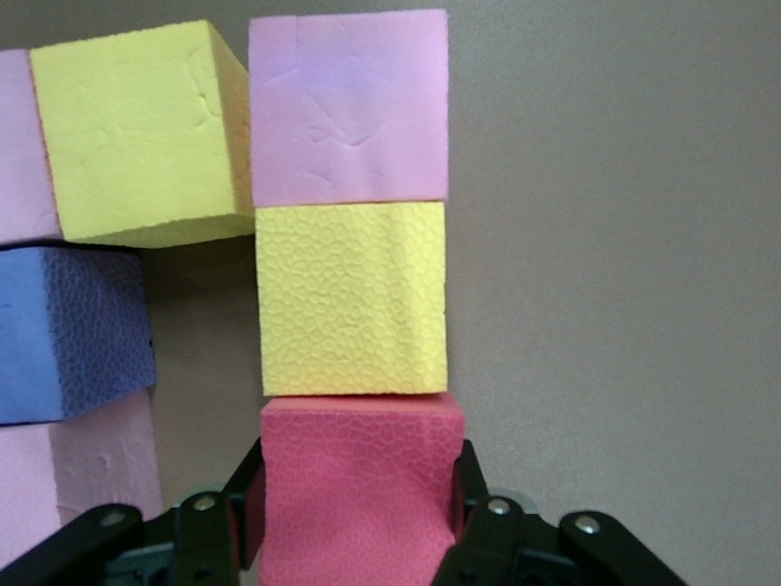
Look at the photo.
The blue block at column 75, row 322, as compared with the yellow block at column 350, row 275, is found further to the left in the image.
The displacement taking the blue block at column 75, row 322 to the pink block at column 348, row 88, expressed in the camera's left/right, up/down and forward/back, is 0.097m to the right, 0.074m up and 0.017m back.
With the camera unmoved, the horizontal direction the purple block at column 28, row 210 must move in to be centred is right.
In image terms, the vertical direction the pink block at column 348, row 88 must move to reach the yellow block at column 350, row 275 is down.
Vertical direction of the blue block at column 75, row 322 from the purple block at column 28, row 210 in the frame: down
